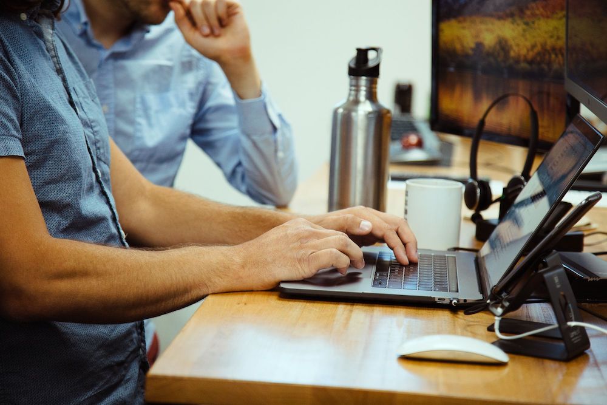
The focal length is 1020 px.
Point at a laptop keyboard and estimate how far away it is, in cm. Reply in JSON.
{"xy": [417, 273], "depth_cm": 122.8}
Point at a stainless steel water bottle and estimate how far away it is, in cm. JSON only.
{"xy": [360, 139], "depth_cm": 147.1}
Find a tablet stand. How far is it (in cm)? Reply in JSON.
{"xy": [562, 314], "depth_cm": 104.0}
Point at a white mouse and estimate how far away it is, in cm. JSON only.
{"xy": [452, 349], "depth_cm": 100.2}
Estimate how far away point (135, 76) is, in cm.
187.2
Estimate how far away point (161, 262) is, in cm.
117.1
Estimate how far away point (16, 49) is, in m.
1.23
